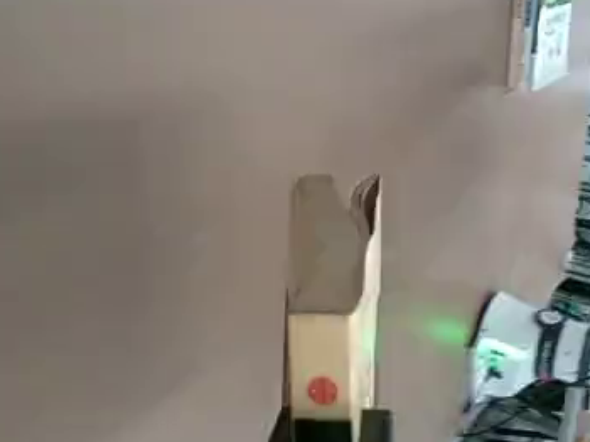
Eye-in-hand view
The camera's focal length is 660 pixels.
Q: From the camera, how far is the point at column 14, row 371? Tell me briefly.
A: In this image, the depth of the point at column 14, row 371 is roughly 0.411 m.
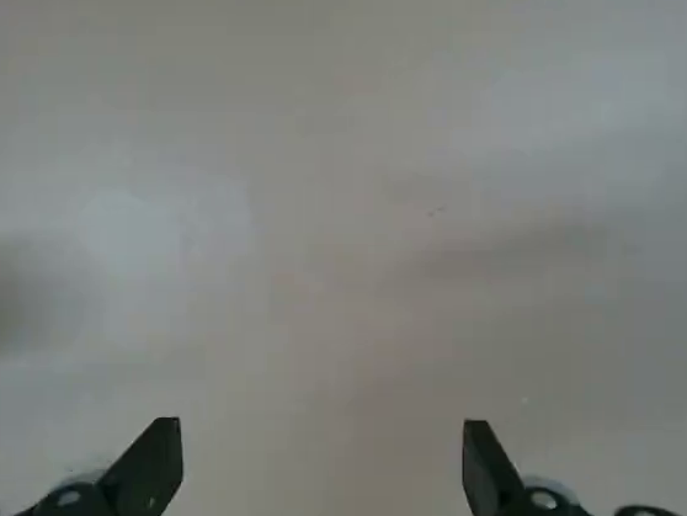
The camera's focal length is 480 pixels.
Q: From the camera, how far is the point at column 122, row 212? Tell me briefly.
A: In this image, the depth of the point at column 122, row 212 is roughly 0.472 m.
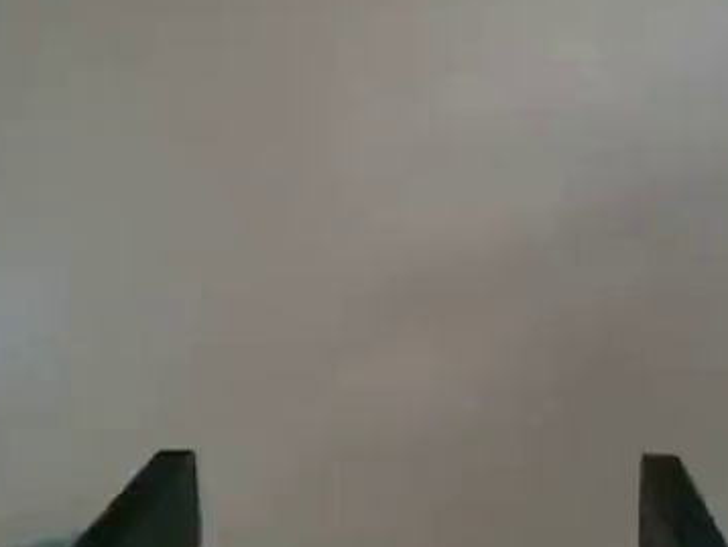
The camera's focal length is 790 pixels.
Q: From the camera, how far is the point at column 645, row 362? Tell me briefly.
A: In this image, the depth of the point at column 645, row 362 is roughly 0.505 m.
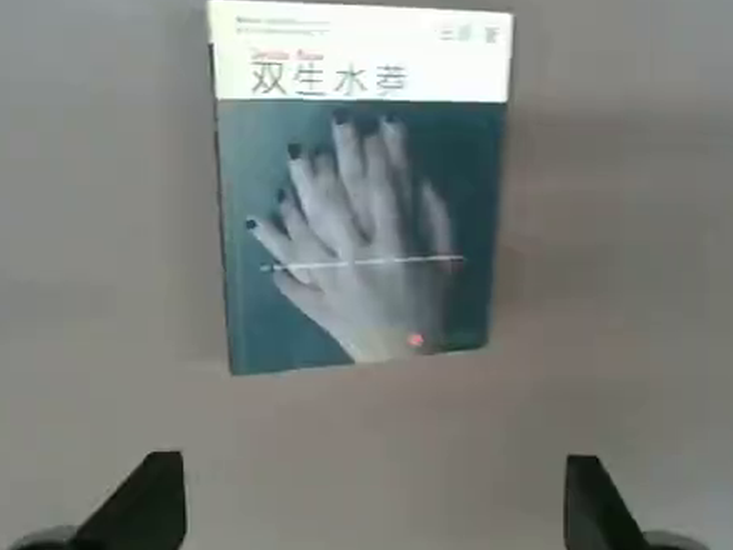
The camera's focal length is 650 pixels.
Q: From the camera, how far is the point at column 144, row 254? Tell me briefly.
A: In this image, the depth of the point at column 144, row 254 is roughly 0.406 m.
